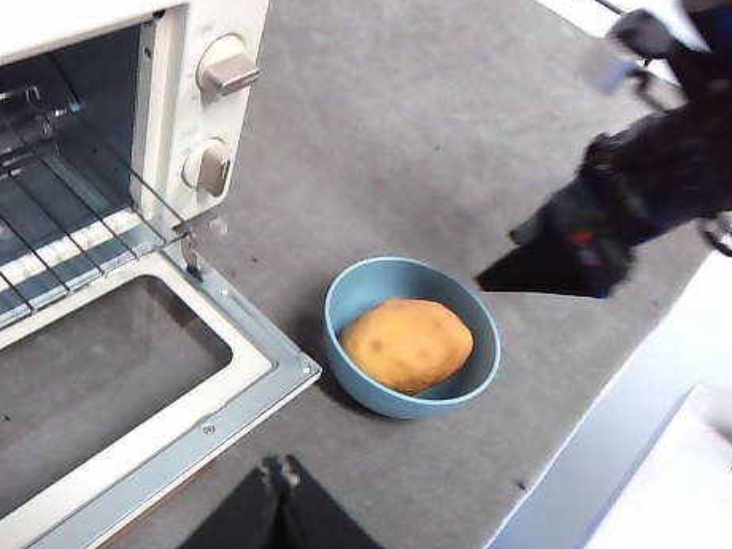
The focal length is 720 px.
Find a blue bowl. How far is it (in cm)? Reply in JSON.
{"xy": [381, 278], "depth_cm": 51.5}
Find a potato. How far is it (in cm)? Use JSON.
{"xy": [410, 341], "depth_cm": 47.1}
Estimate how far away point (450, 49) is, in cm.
81.5
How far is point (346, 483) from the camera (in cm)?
46.2
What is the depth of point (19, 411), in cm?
44.1
